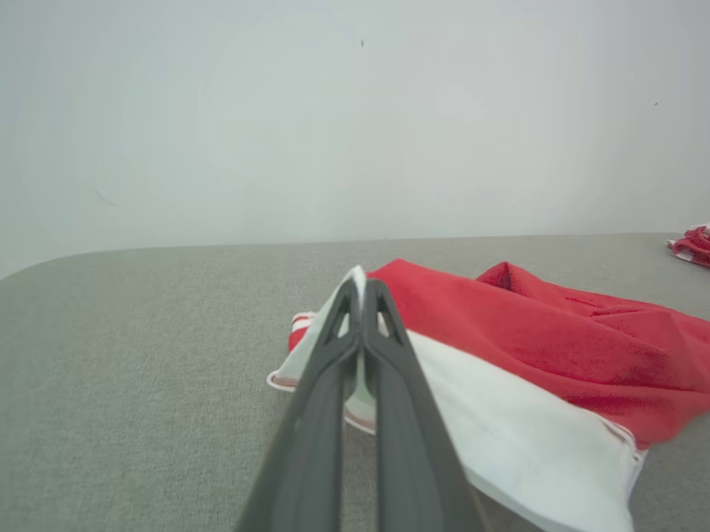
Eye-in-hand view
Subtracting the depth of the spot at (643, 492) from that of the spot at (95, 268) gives 7 inches.
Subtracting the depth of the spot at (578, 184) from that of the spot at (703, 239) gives -9 inches.
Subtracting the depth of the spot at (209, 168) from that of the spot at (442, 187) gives 3 inches.
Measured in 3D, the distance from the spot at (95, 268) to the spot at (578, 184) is 31 inches.
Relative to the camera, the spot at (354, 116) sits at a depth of 21 inches.
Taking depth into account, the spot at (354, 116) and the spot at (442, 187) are 8 inches apart.
